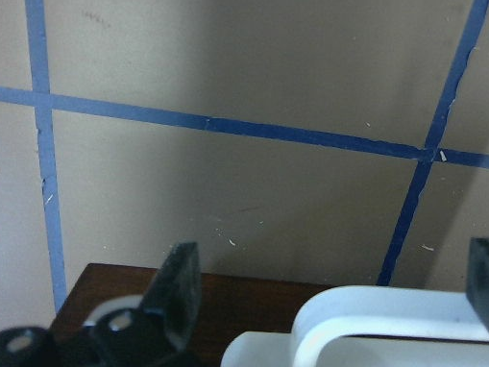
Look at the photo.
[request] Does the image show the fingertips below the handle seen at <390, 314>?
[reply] no
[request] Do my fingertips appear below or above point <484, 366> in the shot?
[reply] above
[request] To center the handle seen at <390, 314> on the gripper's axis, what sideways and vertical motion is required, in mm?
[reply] 23 to the right, then 32 down
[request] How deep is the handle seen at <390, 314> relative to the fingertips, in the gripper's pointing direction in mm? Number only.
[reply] 7
